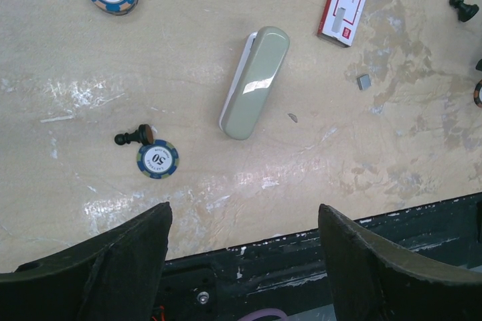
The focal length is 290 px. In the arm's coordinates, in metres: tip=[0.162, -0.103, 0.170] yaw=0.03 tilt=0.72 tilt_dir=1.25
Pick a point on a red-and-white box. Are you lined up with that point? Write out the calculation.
Red-and-white box: at (339, 19)
Spot straight below the gripper: (206, 159)
Error right in the picture ≈ 0.140 m
Error up in the picture ≈ 0.146 m
Picture right, in the arm's axes = (cos(yaw), sin(yaw)) = (cos(0.03), sin(0.03)) = (1.000, 0.030)
Picture up, in the arm's axes = (-sin(yaw), cos(yaw)) = (-0.030, 1.000)
Move = error right * picture right + error up * picture up = 0.140 * (1.000, 0.030) + 0.146 * (-0.030, 1.000) = (0.136, 0.150) m
Goal = tip + move = (0.162, -0.103) + (0.136, 0.150) = (0.298, 0.047) m
Distance to move = sqrt(0.136^2 + 0.150^2) = 0.202 m
Lined up (within 0.02 m)? 0.202 >= 0.02, so no
